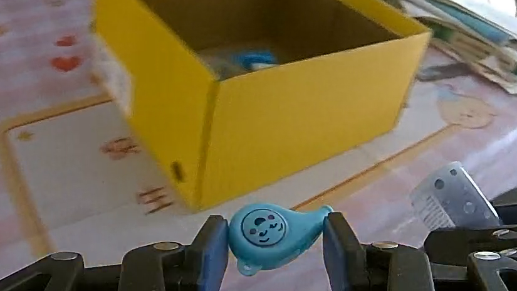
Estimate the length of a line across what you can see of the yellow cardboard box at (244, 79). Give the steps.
Actual size ≈ 29.2 cm
Opposite edges: (108, 88), (416, 69)
Apparent size = √((416 - 108)² + (88 - 69)²) = 309 px
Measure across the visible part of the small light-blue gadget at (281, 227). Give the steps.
Actual size ≈ 1.9 cm
Opposite edges: (274, 204), (291, 260)
Apparent size = √((291 - 274)² + (260 - 204)²) = 59 px
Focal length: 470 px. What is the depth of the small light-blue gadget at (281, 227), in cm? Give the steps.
Distance from the camera = focal length × actual size / apparent size = 470 × 1.9 / 59 = 15.1 cm
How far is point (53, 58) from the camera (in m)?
0.469
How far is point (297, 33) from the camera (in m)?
0.561
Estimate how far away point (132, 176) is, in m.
0.360
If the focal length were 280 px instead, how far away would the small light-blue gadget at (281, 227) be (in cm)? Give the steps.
Distance from the camera = focal length × actual size / apparent size = 280 × 1.9 / 59 = 9.0 cm
